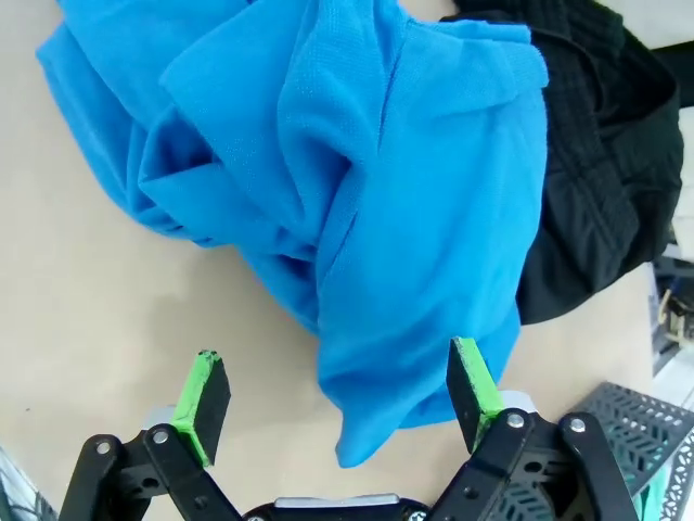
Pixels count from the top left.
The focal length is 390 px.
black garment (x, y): (599, 207)
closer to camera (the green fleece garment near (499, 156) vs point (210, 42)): Not in this picture
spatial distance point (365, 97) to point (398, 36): 2.5 centimetres
